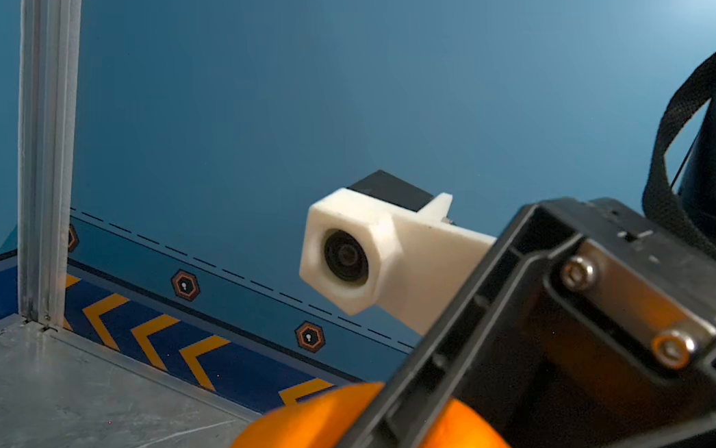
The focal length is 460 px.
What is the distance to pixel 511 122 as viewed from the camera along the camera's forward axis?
521 mm

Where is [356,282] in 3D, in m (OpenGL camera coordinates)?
(0.000, -0.020, -0.166)

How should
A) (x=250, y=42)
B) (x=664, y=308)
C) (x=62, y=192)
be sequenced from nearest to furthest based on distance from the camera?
(x=664, y=308)
(x=250, y=42)
(x=62, y=192)

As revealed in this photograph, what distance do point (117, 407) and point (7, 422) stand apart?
107mm

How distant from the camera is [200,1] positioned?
581mm

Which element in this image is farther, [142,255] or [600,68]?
[142,255]

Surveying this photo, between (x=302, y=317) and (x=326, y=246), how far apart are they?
0.501 metres

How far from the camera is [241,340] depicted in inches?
27.08

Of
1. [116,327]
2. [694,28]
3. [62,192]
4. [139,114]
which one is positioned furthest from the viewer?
[116,327]

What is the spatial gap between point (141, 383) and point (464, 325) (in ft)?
2.170

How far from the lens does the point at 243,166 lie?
62.0cm

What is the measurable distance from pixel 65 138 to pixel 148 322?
0.871 feet

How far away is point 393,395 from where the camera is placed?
7.2 cm

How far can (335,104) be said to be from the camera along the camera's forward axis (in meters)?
0.568

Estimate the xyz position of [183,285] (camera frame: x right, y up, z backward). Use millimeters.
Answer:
(-252, -86, -690)

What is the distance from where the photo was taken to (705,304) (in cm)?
8.2

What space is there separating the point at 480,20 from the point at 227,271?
444 millimetres

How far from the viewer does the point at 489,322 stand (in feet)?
0.268

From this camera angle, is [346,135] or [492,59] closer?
[492,59]

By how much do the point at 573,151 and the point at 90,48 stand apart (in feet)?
2.002

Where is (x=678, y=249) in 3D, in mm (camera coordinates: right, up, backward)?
(74, -6, -100)

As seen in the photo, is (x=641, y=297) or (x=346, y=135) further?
(x=346, y=135)

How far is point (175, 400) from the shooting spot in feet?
2.054
